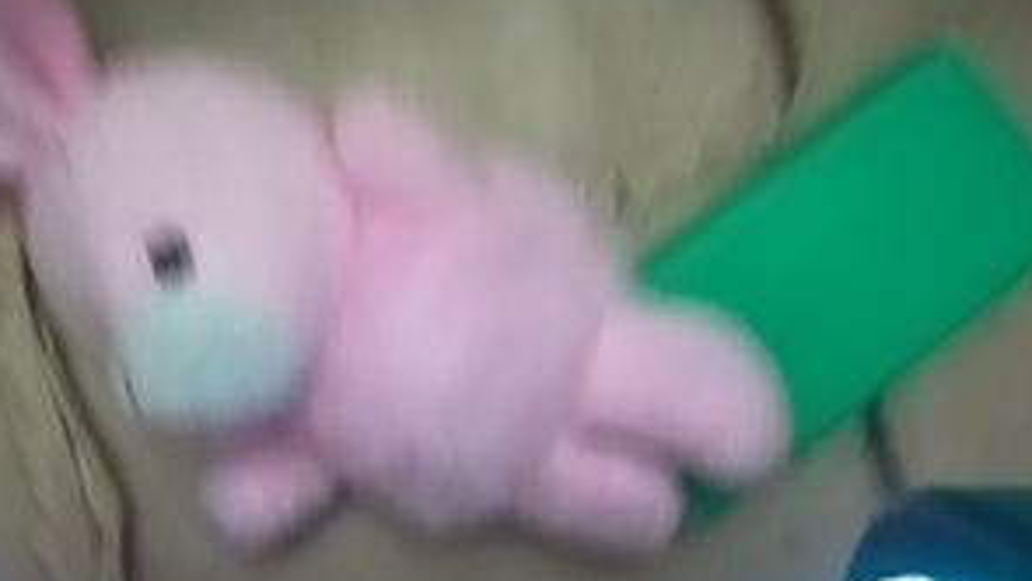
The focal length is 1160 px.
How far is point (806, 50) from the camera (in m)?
0.16
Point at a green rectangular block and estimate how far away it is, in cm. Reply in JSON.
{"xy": [869, 243], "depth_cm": 14.5}
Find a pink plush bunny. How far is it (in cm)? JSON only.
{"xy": [330, 302], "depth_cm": 12.2}
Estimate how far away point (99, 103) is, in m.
0.12
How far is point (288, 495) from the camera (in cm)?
13.5
